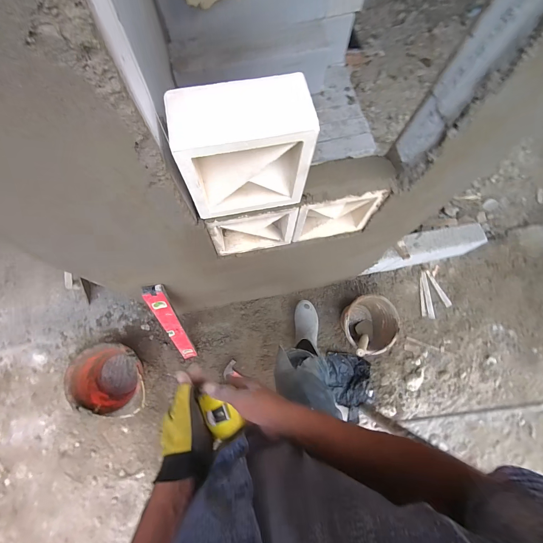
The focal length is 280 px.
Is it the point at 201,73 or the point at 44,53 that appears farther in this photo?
the point at 201,73

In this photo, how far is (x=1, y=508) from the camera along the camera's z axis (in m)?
1.24

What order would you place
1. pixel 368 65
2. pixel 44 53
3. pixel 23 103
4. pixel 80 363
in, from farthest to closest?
pixel 368 65 → pixel 80 363 → pixel 23 103 → pixel 44 53

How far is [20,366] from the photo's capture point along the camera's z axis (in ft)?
4.26

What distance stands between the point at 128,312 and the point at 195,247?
886 millimetres

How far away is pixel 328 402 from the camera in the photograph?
644 millimetres

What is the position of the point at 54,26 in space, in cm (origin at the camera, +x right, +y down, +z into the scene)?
(-16.3, -18.4, 20.7)

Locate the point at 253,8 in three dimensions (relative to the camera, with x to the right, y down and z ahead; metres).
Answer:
(-0.062, -0.913, 0.969)

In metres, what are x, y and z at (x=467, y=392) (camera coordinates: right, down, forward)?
(0.900, 0.557, 1.340)

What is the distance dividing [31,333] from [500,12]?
1839mm

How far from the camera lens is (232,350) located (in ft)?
4.37

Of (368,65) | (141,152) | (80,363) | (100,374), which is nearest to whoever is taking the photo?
(141,152)

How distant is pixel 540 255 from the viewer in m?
1.53

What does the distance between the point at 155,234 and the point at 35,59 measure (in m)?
0.34

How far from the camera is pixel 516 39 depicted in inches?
13.00

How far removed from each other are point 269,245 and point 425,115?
1.424 ft

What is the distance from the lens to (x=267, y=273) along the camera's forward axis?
1355 millimetres

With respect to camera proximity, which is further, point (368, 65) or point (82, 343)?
point (368, 65)

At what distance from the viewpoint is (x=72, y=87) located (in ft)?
0.82

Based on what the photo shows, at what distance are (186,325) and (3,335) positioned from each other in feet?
2.91

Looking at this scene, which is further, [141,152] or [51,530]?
[51,530]

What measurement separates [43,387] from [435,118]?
1735mm

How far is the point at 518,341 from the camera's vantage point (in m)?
1.41
